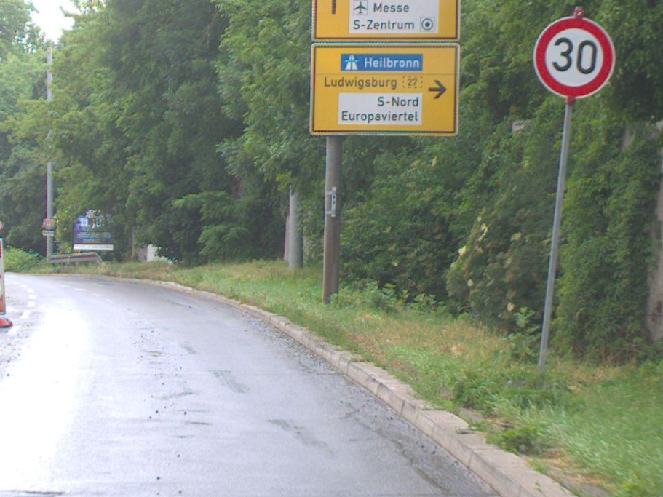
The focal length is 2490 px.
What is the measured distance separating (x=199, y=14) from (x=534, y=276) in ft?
122

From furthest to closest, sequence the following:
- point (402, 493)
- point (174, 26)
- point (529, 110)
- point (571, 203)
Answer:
point (174, 26) → point (529, 110) → point (571, 203) → point (402, 493)

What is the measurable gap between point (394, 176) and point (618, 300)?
2138 cm

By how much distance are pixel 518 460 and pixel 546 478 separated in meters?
0.85

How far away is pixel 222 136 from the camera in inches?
2849

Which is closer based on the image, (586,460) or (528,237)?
(586,460)

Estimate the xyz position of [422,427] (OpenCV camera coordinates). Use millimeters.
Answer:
(650, 1275, 17915)

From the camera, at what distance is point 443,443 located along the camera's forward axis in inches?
652

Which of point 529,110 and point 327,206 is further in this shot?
point 327,206

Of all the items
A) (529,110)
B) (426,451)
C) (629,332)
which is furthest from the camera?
(529,110)

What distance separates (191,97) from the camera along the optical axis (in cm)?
7255

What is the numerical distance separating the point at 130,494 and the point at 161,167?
65.0 metres

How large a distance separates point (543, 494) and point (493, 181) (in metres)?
30.2

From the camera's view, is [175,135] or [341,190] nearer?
[341,190]

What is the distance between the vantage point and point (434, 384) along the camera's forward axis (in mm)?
19965

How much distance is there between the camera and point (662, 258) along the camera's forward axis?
27.0 meters

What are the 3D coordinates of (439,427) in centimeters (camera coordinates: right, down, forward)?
(77, 127, 1783)

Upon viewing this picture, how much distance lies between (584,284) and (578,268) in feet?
1.01

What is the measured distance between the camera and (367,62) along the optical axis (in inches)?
1508

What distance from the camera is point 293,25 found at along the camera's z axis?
5586 centimetres

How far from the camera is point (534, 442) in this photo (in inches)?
580

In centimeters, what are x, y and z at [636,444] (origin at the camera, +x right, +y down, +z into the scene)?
(172, 111, 1419)

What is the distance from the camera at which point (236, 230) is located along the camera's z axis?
6807 cm
